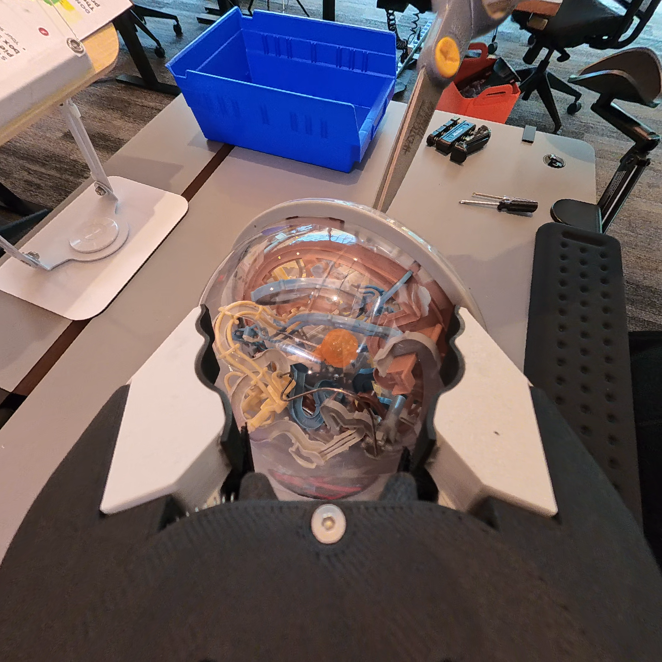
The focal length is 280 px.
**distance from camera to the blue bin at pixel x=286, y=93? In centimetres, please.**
36.4 centimetres

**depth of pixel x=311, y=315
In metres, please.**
0.138 metres

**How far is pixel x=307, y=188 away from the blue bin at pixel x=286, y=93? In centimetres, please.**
11.5 centimetres

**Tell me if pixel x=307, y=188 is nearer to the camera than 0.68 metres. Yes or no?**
yes

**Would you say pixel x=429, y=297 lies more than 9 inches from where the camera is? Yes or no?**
no

